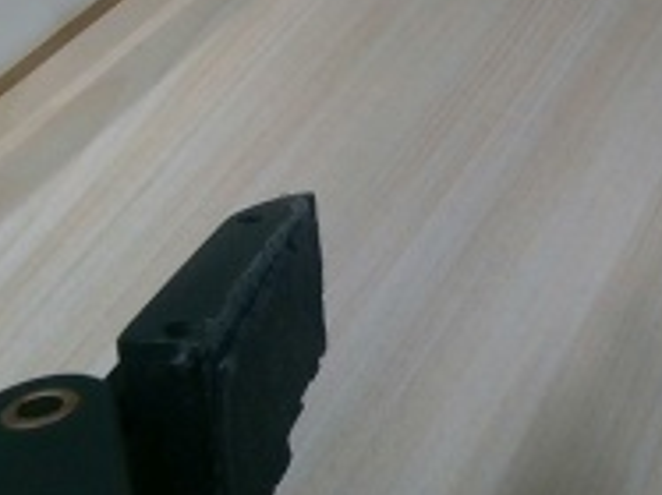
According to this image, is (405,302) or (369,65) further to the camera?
(369,65)

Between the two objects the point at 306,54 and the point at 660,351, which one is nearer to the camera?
the point at 660,351

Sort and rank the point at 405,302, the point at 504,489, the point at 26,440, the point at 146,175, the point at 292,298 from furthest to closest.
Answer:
the point at 146,175, the point at 405,302, the point at 504,489, the point at 292,298, the point at 26,440

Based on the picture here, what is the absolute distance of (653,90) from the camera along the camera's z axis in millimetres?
179

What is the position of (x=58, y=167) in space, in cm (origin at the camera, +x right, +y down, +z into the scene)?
(-6.2, -1.9, 19.6)

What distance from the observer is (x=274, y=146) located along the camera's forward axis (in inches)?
7.46

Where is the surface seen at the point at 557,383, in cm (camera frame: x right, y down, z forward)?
(4.5, 2.8, 15.0)

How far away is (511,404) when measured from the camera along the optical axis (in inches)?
5.91

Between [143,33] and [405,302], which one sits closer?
[405,302]

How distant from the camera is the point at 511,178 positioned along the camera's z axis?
0.174 m

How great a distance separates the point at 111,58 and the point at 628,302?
0.144m

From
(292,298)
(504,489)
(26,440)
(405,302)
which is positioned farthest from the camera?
(405,302)

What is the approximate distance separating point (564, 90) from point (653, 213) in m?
0.040

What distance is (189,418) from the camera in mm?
74

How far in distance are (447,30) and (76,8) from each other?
94mm

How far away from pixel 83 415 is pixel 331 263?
0.102 m

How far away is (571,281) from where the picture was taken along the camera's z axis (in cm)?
16.0

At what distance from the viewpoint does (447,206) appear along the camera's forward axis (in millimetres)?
174

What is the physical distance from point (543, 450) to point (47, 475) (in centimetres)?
10.2

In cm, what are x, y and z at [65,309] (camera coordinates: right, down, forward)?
(-5.4, 1.3, 17.8)

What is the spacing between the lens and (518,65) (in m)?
0.189

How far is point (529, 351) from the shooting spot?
6.08 inches

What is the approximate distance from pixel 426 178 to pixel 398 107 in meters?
0.022
